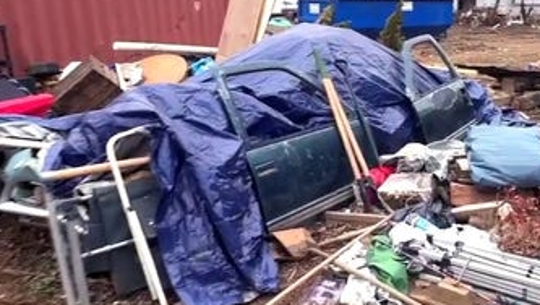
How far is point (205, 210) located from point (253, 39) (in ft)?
15.7

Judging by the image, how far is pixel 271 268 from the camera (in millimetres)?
3458

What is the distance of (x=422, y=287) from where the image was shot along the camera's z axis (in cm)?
315

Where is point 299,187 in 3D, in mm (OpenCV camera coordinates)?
(223, 253, 3885)

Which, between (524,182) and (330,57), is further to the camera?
(330,57)

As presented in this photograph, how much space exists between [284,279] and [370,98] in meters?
1.88

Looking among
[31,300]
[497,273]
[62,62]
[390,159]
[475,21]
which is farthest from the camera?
[475,21]

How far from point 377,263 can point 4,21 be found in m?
5.50

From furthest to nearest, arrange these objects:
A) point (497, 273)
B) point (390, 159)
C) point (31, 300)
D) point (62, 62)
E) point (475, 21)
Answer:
point (475, 21) → point (62, 62) → point (390, 159) → point (31, 300) → point (497, 273)

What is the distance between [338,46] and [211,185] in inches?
80.1

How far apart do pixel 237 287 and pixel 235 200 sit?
0.54 meters

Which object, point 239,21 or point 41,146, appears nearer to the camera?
point 41,146

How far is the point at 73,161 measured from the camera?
3420 mm

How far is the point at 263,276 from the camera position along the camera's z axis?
3401mm

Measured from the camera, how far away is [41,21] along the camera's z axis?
7.10 meters

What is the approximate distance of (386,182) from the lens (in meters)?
4.03

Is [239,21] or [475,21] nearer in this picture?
[239,21]

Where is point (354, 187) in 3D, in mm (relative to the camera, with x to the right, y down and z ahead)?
(681, 280, 4207)

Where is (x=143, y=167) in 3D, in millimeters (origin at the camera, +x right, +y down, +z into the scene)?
(-742, 93, 3439)

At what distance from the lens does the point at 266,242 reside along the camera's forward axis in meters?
3.63

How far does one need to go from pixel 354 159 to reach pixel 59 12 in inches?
190

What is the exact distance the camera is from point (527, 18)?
81.0 ft

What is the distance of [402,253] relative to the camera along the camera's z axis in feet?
10.8
